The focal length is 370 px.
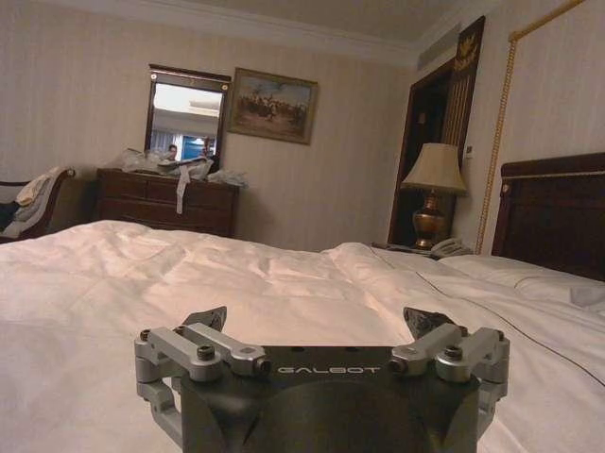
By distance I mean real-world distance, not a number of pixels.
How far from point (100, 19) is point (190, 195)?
1927mm

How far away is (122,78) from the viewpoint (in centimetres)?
349.0

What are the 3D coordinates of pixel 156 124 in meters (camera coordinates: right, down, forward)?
(-1.351, -1.006, 3.511)

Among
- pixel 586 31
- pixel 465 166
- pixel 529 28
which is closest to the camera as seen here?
pixel 586 31

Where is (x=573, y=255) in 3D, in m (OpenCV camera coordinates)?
(1.202, 0.114, 1.601)

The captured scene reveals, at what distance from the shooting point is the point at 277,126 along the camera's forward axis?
12.124ft

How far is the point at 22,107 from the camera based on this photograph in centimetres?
342.1

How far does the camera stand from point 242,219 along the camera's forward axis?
3.761 m

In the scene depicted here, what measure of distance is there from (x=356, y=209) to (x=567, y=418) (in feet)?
11.472

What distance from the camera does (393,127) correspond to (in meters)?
3.840

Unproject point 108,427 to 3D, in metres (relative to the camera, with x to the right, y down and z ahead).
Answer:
(-0.196, 0.205, 0.379)

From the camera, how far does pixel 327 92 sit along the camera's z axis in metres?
3.720

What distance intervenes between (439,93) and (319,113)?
1159 mm

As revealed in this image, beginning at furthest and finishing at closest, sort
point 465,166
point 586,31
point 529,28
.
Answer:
point 465,166, point 529,28, point 586,31

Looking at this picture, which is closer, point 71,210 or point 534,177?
point 534,177

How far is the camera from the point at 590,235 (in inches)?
60.27

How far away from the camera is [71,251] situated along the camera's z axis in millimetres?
1074

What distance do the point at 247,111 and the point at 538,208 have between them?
8.866ft

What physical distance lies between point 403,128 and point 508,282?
2.746 metres

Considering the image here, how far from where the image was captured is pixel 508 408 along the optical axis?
0.450 metres

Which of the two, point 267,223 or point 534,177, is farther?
point 267,223

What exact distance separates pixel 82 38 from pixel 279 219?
250.9 centimetres
